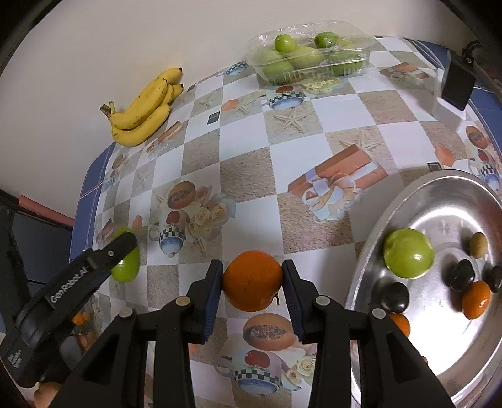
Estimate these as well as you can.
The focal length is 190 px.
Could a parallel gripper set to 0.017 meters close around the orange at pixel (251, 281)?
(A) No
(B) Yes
(A)
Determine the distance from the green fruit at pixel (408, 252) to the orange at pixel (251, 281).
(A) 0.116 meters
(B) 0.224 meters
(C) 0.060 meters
(A)
